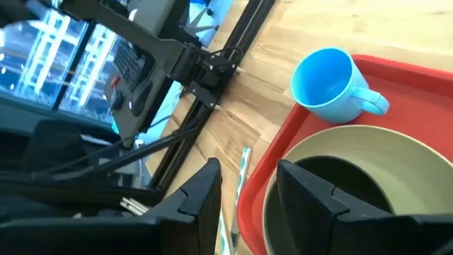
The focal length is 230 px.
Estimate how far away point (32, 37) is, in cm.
271.5
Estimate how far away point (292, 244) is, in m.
0.294
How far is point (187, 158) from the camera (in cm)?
62.0
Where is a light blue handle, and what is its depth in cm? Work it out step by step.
Location: (376, 105)
Edge pixels: (352, 94), (388, 108)
Size in the image = sqrt((388 - 352)**2 + (108 - 94)**2) = 39 px
Actual size ~ 4.4 cm
Distance = focal length * actual size / size in the image = 230 * 4.4 / 39 = 25.9 cm
